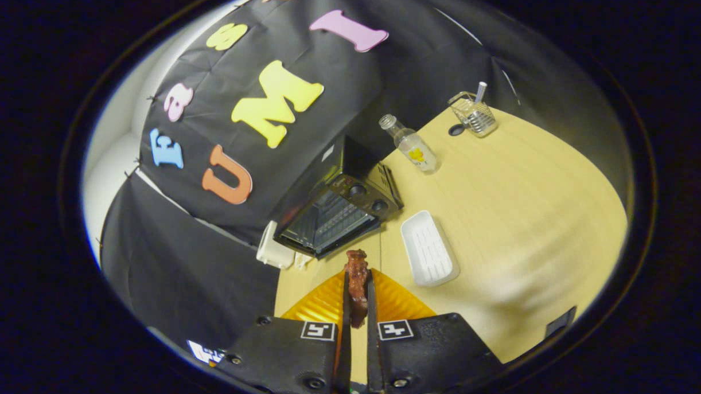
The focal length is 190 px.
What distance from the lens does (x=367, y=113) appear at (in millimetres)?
620

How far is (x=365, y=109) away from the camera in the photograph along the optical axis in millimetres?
610

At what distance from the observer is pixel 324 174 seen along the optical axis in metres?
0.421

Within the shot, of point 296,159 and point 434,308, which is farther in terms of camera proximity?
point 296,159

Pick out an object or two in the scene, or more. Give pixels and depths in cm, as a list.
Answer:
- food (357, 284): 10.7 cm

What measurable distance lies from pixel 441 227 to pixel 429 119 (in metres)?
0.517

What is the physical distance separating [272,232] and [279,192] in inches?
8.74

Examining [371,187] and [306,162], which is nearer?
[371,187]

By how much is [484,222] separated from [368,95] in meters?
0.591

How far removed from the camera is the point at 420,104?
574mm

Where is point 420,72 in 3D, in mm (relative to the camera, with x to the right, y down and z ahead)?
(254, -522, 489)

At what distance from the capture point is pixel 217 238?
0.742m

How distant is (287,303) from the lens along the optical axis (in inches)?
24.31

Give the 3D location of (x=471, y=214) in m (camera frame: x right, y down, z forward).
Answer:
(0.226, 0.036, 0.288)

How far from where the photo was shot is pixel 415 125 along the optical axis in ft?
2.078

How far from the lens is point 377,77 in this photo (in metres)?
0.524

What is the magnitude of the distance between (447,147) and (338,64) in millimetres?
498

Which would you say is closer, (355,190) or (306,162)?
(355,190)
